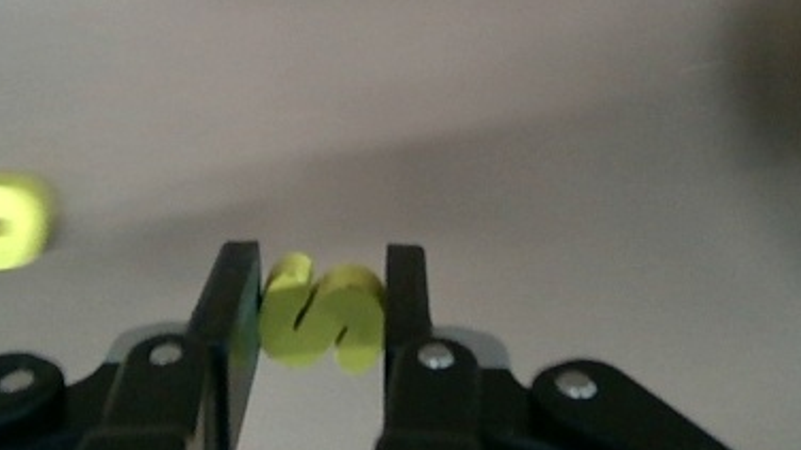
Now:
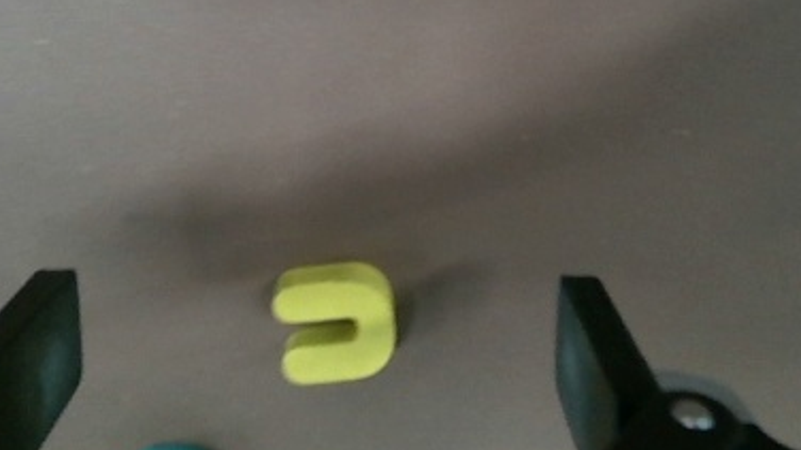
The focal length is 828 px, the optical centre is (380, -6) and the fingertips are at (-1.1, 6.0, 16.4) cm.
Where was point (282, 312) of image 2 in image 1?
out of view
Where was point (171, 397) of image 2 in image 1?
out of view
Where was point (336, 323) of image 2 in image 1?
out of view
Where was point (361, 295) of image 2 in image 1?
[19, 200]
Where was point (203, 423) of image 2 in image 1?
out of view
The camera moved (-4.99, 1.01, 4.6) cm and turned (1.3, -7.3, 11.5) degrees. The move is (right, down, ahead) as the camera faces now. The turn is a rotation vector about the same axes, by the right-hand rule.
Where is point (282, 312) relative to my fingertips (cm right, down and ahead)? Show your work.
In image 1: out of view, so can't triangulate
Estimated depth ≈ 17.1 cm
Right of the camera = (x - centre x) × depth / focal length = (282 - 380) × 17.1 / 828 = -2.0 cm
Down from the camera = (y - centre y) × depth / focal length = (312 - (-6)) × 17.1 / 828 = 6.6 cm
Offset = (right, down, depth) - fingertips = (-2.0, 6.6, 17.1) - (-1.1, 6.0, 16.4) = (-0.9, 0.6, 0.7) cm
Between the fingers? maybe
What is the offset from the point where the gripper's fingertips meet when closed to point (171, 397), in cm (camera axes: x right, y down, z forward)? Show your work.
In image 1: out of view, so can't triangulate
Estimated depth ≈ 18.4 cm
Right of the camera = (x - centre x) × depth / focal length = (171 - 380) × 18.4 / 828 = -4.6 cm
Down from the camera = (y - centre y) × depth / focal length = (397 - (-6)) × 18.4 / 828 = 9.0 cm
Offset = (right, down, depth) - fingertips = (-4.6, 9.0, 18.4) - (-1.1, 6.0, 16.4) = (-3.5, 3.0, 2.0) cm
Between the fingers? no
